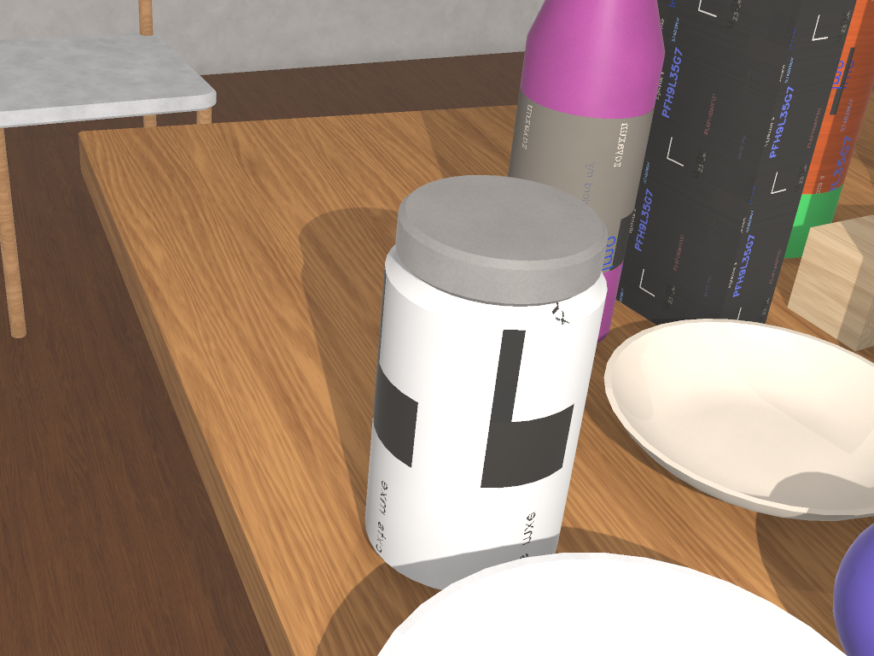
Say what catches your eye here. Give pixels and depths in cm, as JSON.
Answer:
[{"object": "jar", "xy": [481, 373], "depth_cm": 32.8}]

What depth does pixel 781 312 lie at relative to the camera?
579 millimetres

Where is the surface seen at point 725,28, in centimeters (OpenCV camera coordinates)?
(12.4, -12.9, 47.7)

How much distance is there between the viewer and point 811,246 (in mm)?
562

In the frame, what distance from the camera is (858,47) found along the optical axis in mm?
576

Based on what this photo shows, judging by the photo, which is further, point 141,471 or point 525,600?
point 141,471

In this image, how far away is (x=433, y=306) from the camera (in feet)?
1.065

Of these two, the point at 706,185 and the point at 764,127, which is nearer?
the point at 764,127

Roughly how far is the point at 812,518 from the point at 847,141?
0.932ft

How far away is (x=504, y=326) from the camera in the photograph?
320 mm

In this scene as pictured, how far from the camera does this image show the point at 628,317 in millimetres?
559

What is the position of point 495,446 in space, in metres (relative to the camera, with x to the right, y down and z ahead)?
(0.018, 0.036, 0.341)

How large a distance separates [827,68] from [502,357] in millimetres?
244

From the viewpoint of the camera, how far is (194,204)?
0.624 metres

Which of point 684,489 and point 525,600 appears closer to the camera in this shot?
point 525,600

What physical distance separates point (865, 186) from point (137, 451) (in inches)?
56.35

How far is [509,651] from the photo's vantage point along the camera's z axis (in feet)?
1.093

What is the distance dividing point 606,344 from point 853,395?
0.373 feet
